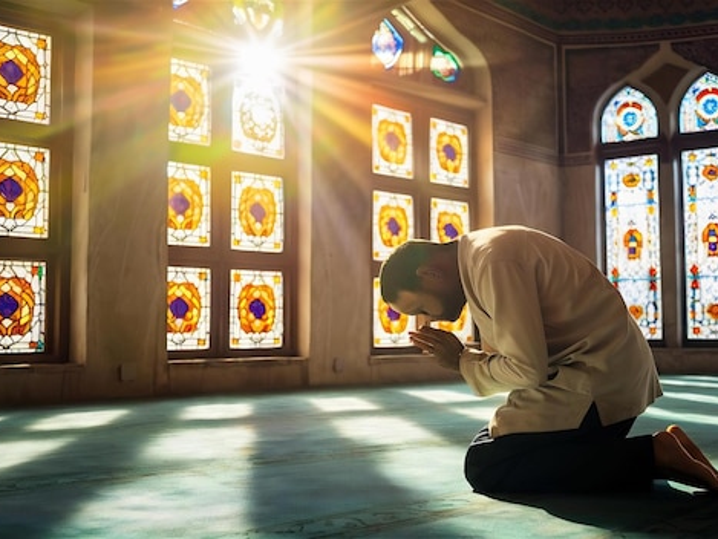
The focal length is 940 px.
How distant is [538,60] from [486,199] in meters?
1.85

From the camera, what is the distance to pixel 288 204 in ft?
27.4

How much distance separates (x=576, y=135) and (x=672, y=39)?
4.73 feet

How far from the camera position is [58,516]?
2726 mm

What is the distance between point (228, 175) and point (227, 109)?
57 centimetres

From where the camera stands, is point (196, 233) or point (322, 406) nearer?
point (322, 406)

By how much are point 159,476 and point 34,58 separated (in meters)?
4.52

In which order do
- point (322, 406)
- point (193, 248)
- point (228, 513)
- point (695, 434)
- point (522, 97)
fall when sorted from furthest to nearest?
1. point (522, 97)
2. point (193, 248)
3. point (322, 406)
4. point (695, 434)
5. point (228, 513)

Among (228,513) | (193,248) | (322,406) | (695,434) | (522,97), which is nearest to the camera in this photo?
(228,513)

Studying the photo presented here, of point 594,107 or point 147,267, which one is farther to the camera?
point 594,107

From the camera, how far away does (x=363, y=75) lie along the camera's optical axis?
8.67m

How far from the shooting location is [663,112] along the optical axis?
10.2 m

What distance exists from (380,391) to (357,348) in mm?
887

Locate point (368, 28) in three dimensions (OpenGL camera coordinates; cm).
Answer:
(8, 222, -869)

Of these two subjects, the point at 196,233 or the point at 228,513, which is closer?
the point at 228,513

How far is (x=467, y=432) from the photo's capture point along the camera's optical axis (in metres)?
4.77

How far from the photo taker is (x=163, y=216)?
7192mm

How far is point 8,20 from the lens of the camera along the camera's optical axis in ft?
22.3

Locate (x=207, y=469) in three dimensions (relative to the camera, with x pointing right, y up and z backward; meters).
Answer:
(-0.58, -0.76, -3.61)

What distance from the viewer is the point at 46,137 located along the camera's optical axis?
6934 mm

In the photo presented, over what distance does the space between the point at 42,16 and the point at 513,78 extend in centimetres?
506

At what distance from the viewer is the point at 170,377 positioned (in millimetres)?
7171

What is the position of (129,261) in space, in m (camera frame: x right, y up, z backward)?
(-1.69, 0.06, -7.01)
